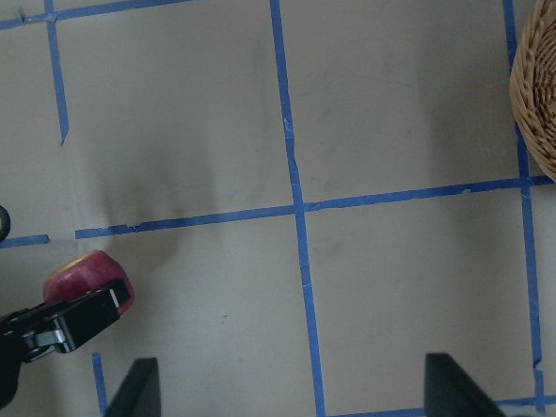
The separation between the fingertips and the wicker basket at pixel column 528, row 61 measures 36.6 cm.
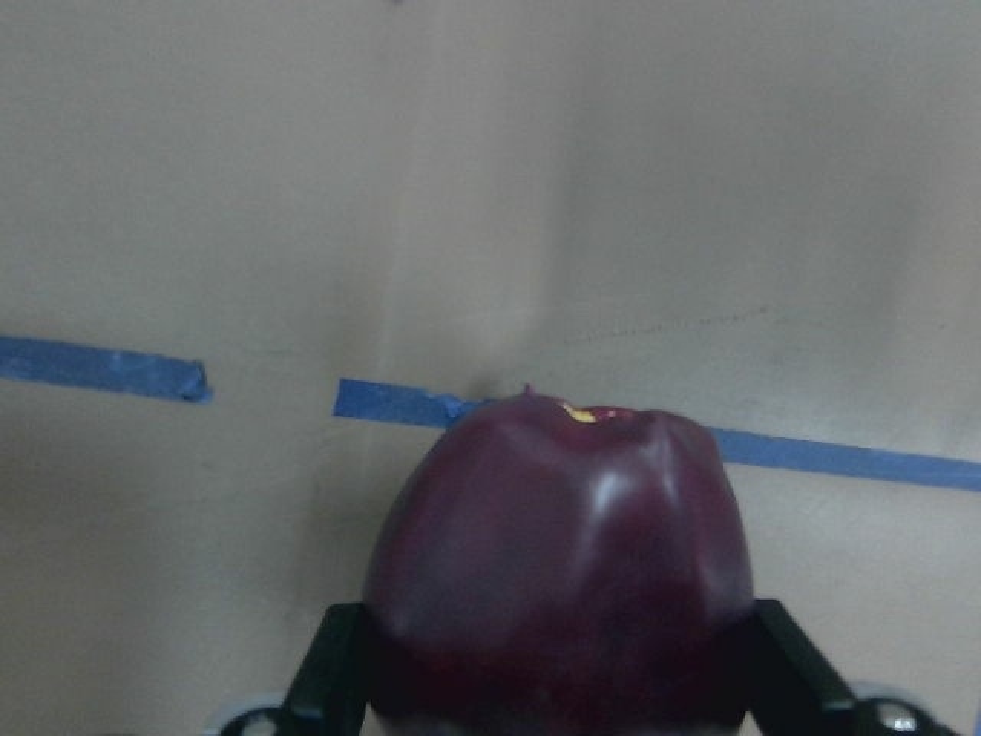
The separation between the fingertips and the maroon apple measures 2.6 cm.
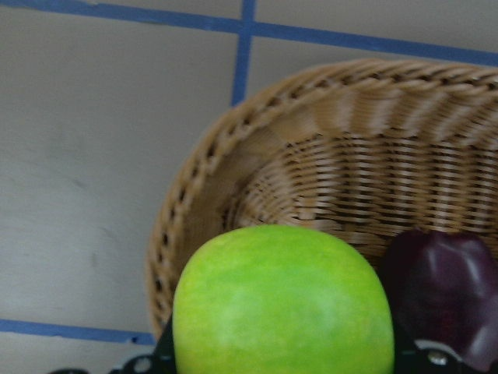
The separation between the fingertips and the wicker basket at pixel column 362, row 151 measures 14.7 cm.
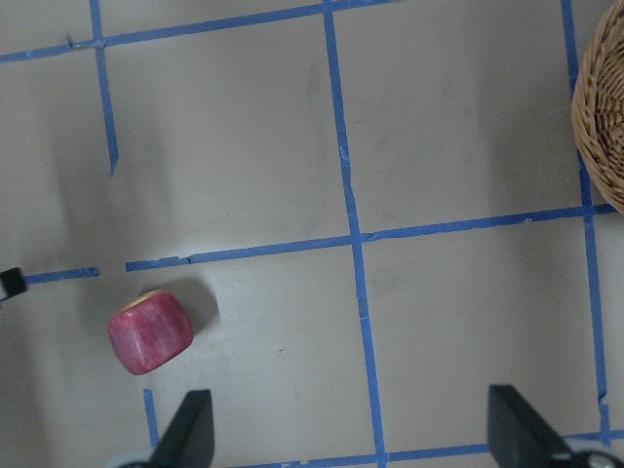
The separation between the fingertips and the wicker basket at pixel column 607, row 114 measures 43.2 cm.
